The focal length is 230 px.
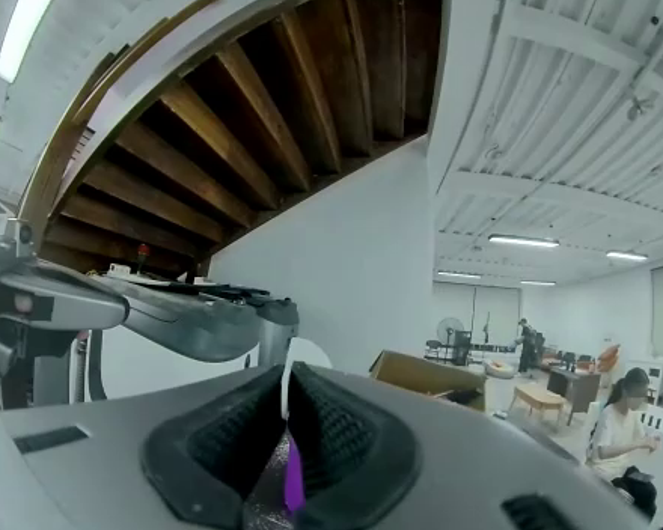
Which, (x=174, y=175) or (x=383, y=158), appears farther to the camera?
(x=383, y=158)

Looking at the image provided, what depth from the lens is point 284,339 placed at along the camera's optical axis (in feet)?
3.789

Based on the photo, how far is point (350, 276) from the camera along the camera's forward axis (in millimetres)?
1598

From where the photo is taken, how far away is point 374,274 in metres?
1.594

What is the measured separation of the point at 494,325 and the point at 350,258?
4.513m

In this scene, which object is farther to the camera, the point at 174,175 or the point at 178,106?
the point at 174,175

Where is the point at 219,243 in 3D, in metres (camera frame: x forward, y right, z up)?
(1.681, -0.898, 0.172)

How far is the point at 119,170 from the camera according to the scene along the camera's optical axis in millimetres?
784

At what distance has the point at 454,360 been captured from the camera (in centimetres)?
507.2

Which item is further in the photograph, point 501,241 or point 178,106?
point 501,241

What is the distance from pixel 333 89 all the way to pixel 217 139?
0.666 m

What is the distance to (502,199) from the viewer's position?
2.389m

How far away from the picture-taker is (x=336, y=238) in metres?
1.623

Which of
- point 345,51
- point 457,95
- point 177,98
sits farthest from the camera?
point 457,95

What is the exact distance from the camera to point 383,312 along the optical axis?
157.4 centimetres

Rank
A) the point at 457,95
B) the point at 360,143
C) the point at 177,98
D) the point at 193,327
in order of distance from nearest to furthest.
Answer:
1. the point at 193,327
2. the point at 177,98
3. the point at 457,95
4. the point at 360,143

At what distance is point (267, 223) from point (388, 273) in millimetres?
966

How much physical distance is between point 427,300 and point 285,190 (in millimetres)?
1307

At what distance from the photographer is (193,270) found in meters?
1.734

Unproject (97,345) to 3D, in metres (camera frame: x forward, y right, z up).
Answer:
(0.326, -0.493, -0.187)

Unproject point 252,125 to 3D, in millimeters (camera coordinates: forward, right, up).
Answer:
(965, -376, 693)

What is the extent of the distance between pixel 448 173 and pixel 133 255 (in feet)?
8.605

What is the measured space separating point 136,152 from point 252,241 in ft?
3.500
